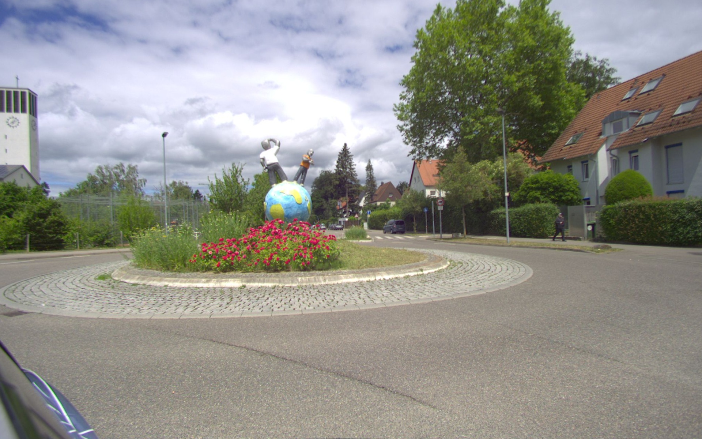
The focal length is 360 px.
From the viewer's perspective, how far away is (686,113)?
20853mm

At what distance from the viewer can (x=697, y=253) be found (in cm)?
1417

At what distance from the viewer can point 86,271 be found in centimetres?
1258

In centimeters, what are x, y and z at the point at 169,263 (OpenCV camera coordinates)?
(-478, 118, 992)

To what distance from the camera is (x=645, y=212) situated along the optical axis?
1810cm

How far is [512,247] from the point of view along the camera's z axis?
2147 centimetres

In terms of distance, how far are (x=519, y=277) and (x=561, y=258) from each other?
6.16 meters

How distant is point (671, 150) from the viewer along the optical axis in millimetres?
21983

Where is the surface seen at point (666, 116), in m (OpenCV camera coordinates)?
(19.51, -6.03, 22.20)

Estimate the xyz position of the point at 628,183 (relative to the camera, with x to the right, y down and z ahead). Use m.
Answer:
(15.04, -1.81, 19.41)

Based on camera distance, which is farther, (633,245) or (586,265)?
(633,245)

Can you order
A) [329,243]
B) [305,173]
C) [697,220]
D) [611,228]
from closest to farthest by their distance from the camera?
[329,243] → [305,173] → [697,220] → [611,228]

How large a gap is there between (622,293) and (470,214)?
90.8ft

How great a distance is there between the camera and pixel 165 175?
27566 millimetres

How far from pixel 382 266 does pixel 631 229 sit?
639 inches

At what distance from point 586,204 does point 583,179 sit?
1801mm

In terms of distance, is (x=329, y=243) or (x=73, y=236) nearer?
(x=329, y=243)

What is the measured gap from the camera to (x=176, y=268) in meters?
9.80

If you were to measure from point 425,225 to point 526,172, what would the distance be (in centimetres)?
1600

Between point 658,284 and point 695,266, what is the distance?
4130 millimetres

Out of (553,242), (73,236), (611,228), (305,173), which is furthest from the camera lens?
(73,236)

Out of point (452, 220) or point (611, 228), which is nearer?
point (611, 228)

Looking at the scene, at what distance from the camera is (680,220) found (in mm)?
16736
